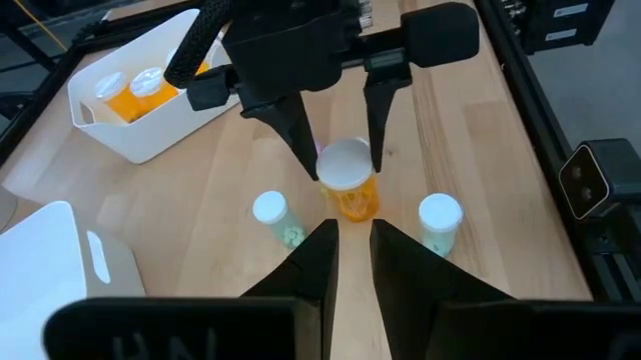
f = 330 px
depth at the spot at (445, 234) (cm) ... 21.4
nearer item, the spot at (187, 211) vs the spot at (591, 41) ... spot at (187, 211)
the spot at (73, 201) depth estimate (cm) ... 41.1
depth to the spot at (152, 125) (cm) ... 38.5
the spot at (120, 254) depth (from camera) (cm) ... 30.7
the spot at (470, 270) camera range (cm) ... 24.6
